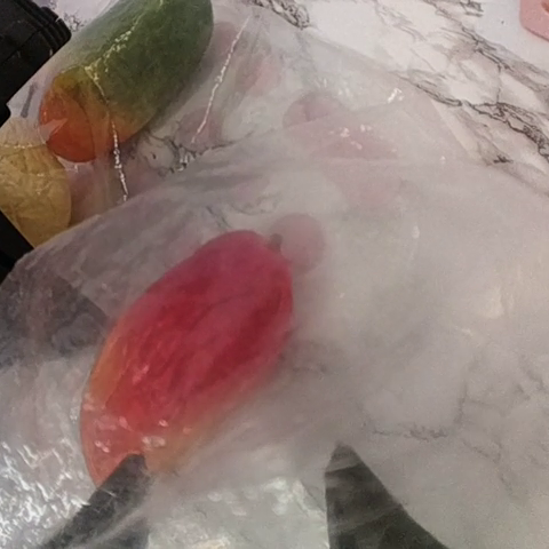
Prompt: To get to the green-orange fruit at (132, 60) in this view, which way must the yellow fruit at (15, 170) slide, left or right?
Response: right

Prompt: To move away from the yellow fruit at (15, 170), should the gripper go up or down in the image?
Response: down

Prompt: Which way in the image, up or down, should the robot move the yellow fruit at (15, 170) to put it at the green-orange fruit at (132, 60)?
Response: up

